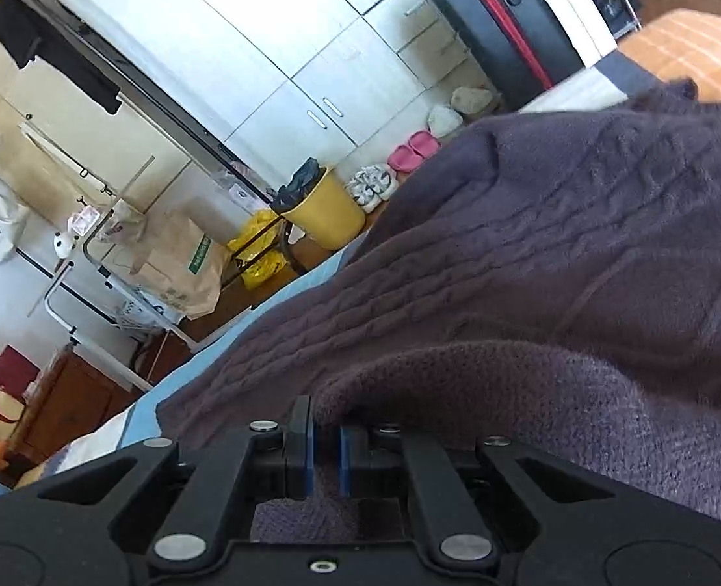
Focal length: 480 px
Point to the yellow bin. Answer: (322,211)
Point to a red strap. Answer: (504,23)
